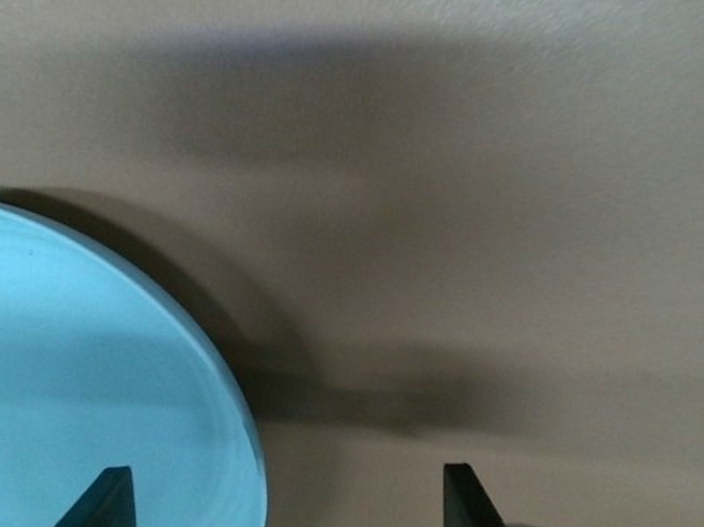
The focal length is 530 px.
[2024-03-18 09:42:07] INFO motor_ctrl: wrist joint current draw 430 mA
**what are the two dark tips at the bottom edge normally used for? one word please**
gripping

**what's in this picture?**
a round light blue object that looks like a plate sits partly in view on a plain beige-grey surface, with shadows across it and two dark gripper tips at the bottom edge.

**Work out how far point (x=564, y=366) is from the camera's viewpoint. Tell me briefly.**
Looks like 17.0 cm.

**Say the depth of point (x=468, y=496). Tell me briefly.**
Depth: 12.7 cm.

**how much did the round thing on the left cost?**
i can't tell its price from a photo.

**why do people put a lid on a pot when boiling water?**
it traps the heat so the water boils faster.

**Looking at this photo, what's the depth of point (x=553, y=408)? Tell me briefly.**
Maybe 17.6 cm.

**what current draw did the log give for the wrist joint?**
the log gave 430 mA.

